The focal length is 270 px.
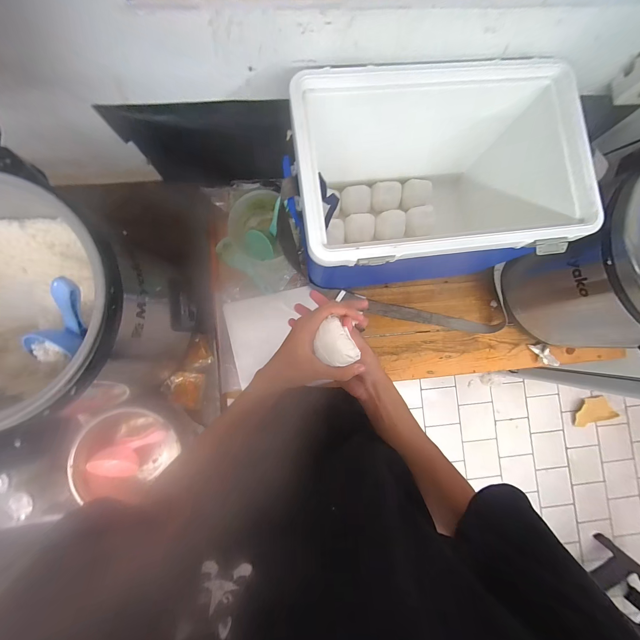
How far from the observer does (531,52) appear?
468mm

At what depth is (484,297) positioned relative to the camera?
0.793 metres

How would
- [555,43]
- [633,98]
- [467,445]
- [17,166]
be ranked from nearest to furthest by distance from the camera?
[17,166]
[555,43]
[633,98]
[467,445]

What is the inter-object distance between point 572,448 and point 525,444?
0.256m

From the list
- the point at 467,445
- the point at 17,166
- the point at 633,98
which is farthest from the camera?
the point at 467,445

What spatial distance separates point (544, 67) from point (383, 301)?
52.8cm

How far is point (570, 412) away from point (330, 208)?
1.712m

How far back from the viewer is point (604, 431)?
1435 millimetres

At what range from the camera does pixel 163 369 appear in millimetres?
661

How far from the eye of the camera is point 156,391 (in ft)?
2.104

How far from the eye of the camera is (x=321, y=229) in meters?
0.431

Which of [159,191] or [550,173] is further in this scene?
[159,191]

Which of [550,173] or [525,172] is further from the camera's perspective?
[525,172]

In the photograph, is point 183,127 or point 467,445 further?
point 467,445

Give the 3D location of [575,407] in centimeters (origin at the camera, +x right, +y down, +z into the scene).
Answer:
(134.7, 46.3, 143.7)

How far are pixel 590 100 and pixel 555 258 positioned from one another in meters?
0.409

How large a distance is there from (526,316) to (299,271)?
2.161 ft

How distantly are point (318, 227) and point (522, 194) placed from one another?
46.7 centimetres

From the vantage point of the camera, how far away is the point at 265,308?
2.394 feet

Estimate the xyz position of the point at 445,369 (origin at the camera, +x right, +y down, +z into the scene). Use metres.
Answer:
(0.350, 0.139, 0.761)

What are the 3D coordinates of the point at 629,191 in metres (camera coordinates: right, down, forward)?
(0.547, -0.227, 0.482)

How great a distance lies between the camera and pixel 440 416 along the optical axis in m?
1.433

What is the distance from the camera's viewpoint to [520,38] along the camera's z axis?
0.450 metres
